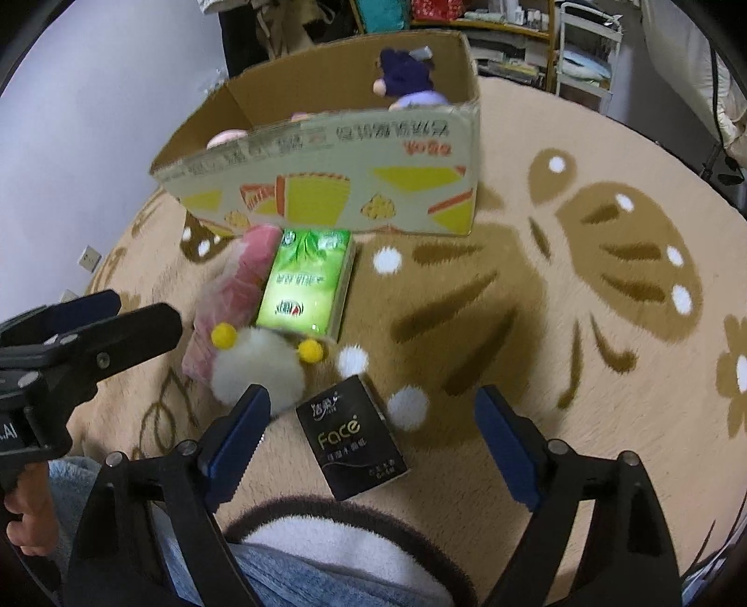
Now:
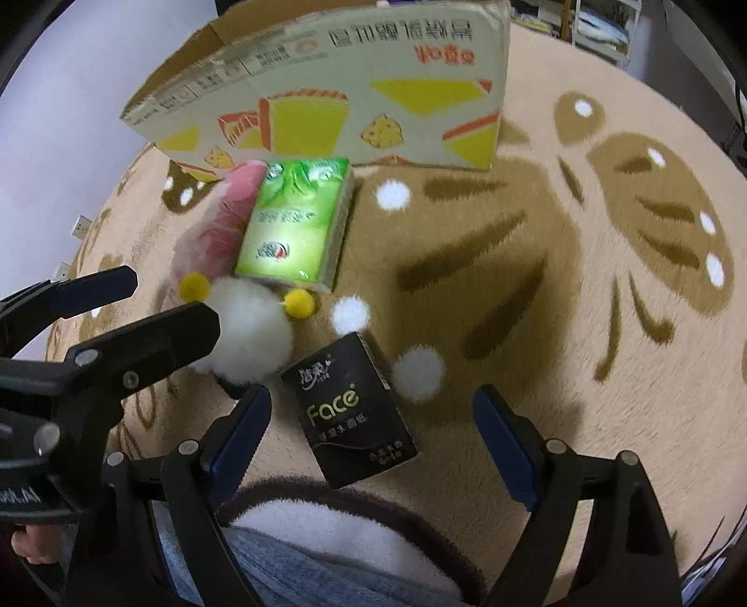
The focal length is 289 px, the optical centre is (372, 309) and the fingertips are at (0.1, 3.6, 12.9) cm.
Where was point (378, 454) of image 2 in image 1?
[375, 470]
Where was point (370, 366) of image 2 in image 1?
[369, 402]
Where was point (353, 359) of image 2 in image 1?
[355, 396]
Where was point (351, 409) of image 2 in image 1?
[354, 435]
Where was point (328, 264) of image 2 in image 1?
[334, 319]
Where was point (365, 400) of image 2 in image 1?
[365, 428]
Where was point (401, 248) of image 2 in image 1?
[394, 305]
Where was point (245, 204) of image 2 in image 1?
[262, 264]
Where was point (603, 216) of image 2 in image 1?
[568, 267]
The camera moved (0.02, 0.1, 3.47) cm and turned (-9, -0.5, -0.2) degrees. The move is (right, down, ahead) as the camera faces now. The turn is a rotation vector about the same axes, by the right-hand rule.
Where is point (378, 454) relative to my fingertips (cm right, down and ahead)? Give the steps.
In image 1: (375, 470)
Lens distortion: too large to triangulate
Depth ≈ 11.0 cm
Right of the camera ≈ 0.2 cm
Down from the camera ≈ 6.0 cm
From the fingertips = (right, down, depth) − fingertips = (0.2, 6.0, 11.0) − (0.1, 3.6, 12.9) = (0.1, 2.4, -1.9) cm
Between the fingers? maybe
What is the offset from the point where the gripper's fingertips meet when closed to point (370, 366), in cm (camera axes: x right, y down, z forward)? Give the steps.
In image 1: (369, 402)
Lens distortion: too large to triangulate
Depth ≈ 12.4 cm
Right of the camera = (x − centre x) × depth / focal length = (370 − 372) × 12.4 / 289 = -0.1 cm
Down from the camera = (y − centre y) × depth / focal length = (366 − 309) × 12.4 / 289 = 2.4 cm
From the fingertips = (right, down, depth) − fingertips = (-0.1, 2.4, 12.4) − (0.1, 3.6, 12.9) = (-0.2, -1.2, -0.5) cm
Between the fingers? maybe
